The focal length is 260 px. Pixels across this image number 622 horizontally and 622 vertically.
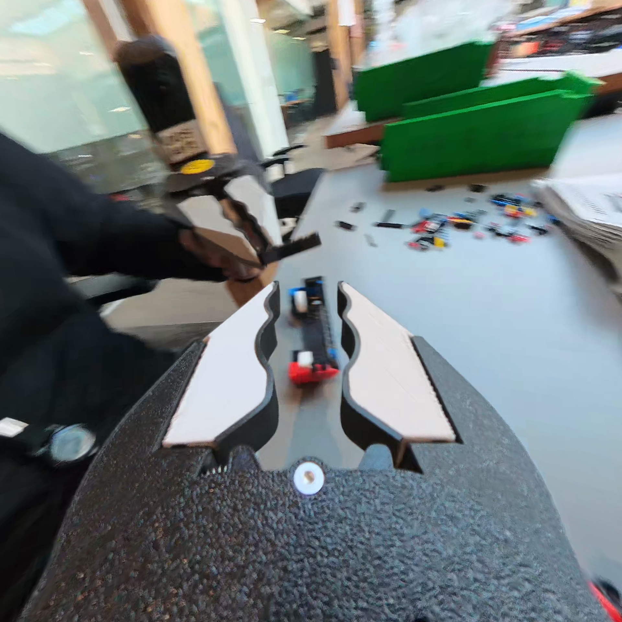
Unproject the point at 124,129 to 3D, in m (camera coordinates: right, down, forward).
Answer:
(-2.170, -2.114, 3.038)

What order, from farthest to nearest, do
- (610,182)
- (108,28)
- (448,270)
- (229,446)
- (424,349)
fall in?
(108,28) → (610,182) → (448,270) → (424,349) → (229,446)

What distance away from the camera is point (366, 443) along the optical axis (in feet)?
0.235

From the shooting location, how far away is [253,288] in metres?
1.131

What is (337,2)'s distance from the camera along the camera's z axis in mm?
3571

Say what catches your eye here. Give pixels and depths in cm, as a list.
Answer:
- partly built model (314, 331): 24.0 cm

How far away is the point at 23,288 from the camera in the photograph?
0.236 metres

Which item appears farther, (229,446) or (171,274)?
(171,274)

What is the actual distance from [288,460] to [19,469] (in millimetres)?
205

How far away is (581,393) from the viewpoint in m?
0.170

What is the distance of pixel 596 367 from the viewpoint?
7.07 inches

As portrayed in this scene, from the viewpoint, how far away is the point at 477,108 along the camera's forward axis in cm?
40.3

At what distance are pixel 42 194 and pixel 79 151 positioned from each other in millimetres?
3822

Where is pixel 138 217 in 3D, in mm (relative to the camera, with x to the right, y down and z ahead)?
(-247, -135, 375)

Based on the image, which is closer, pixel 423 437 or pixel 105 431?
pixel 423 437

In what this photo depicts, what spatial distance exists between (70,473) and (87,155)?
4.051m

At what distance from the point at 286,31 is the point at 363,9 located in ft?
5.088

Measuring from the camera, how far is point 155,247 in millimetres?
361
